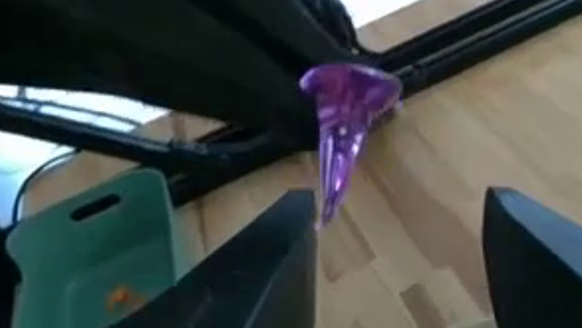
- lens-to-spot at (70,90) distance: 13 cm
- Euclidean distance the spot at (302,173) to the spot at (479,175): 17 cm
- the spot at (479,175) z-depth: 56 cm
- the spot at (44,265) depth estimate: 60 cm
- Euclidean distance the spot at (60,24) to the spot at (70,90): 3 cm
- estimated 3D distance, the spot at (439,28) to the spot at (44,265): 48 cm
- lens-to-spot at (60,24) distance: 10 cm
